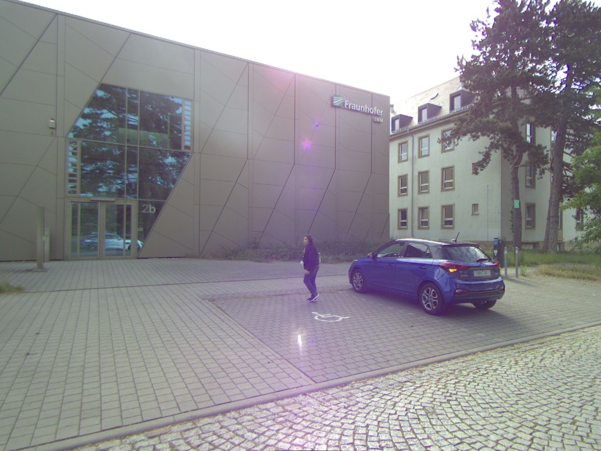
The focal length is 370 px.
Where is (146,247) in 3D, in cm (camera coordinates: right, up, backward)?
(-700, -98, -1707)

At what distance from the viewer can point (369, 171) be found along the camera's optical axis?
23172 mm

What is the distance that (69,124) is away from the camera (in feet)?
51.7

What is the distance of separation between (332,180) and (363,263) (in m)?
12.9

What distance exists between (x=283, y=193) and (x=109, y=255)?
29.1 ft

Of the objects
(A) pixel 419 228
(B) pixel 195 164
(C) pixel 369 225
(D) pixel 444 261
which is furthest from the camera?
(A) pixel 419 228

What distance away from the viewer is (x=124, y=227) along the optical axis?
1673cm

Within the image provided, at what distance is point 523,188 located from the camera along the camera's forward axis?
31339 mm

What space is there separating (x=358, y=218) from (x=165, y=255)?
37.7ft

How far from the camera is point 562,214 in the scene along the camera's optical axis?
3435 cm

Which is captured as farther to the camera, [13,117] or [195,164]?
[195,164]

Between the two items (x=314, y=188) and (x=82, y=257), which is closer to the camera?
(x=82, y=257)

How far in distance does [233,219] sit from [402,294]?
39.0 ft

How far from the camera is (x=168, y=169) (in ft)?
127

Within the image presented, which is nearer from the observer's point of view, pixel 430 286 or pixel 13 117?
pixel 430 286

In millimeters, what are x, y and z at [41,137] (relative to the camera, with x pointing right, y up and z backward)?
(-10429, 3424, -15287)

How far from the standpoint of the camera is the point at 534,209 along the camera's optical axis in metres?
32.1

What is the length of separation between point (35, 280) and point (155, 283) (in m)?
3.33

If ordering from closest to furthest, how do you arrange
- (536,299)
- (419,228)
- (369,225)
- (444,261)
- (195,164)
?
1. (444,261)
2. (536,299)
3. (195,164)
4. (369,225)
5. (419,228)

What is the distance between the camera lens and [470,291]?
707 cm

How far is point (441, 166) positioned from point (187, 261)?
2757 centimetres

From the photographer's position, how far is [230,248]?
18714mm

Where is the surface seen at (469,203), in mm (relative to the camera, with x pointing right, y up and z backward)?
(14832, 1865, -32024)
